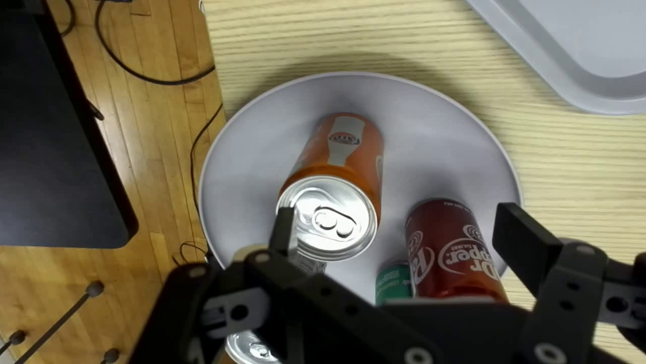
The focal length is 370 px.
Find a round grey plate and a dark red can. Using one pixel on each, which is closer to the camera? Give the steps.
Round grey plate: at (447, 161), depth: about 27.3 cm
Dark red can: at (454, 272), depth: about 21.8 cm
Compare the depths: 21.8 < 27.3
Closer to the camera: dark red can
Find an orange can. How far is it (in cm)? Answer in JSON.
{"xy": [330, 188], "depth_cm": 18.1}
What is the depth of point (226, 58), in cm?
26.3
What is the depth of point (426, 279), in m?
0.227
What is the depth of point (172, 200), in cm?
139.7
